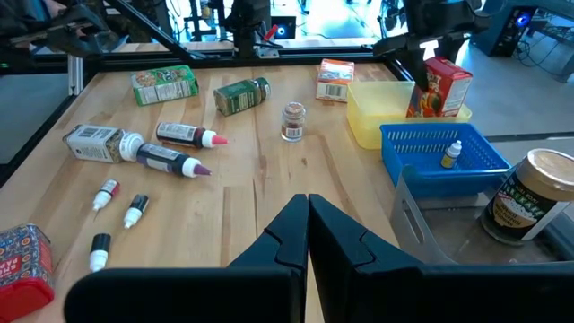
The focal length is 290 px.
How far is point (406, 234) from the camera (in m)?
0.333
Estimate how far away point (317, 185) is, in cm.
43.4
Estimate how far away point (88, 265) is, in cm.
33.1
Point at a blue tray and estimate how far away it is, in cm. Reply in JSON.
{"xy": [417, 143], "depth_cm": 47.1}
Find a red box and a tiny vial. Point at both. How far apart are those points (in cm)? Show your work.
Red box: at (437, 102), depth ≈ 47.7 cm
Tiny vial: at (293, 111), depth ≈ 48.3 cm
Gap in the image plane ≈ 23.7 cm
Depth gap = 48.3 - 47.7 = 0.6 cm
Straight-line distance = √(gap in the image plane² + depth gap²) = √(23.7² + 0.6²) = 23.7 cm
